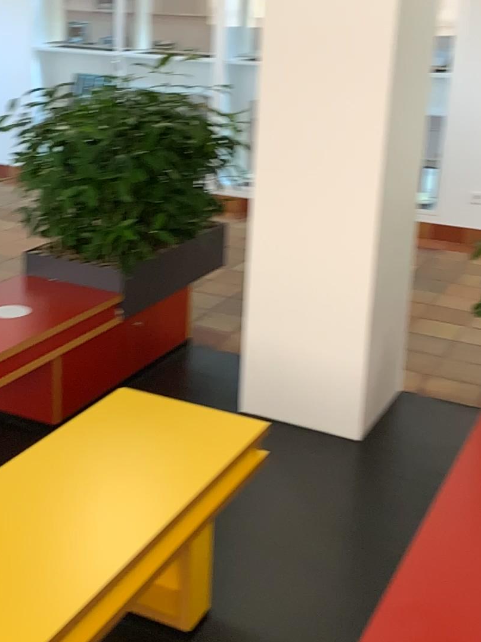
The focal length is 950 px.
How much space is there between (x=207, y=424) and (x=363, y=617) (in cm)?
67

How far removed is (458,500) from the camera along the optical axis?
2417 mm

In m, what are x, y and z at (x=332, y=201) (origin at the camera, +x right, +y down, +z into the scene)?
(0.33, -0.43, 3.43)

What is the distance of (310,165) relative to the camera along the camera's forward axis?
344cm

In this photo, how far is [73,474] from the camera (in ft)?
7.94

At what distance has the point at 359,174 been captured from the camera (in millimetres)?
3362

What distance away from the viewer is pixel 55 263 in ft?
13.1

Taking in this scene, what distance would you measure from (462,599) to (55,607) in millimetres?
831

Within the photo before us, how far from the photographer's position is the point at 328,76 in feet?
10.9

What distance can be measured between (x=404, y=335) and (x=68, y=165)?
202 cm

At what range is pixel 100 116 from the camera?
3.79m

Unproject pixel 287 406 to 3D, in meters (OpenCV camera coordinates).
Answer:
(0.18, 0.33, 3.78)

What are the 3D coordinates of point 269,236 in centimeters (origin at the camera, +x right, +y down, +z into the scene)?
(11, -32, 362)

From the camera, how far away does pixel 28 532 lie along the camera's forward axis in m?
2.17

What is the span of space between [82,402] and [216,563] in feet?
3.76

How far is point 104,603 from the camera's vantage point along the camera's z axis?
82.8 inches
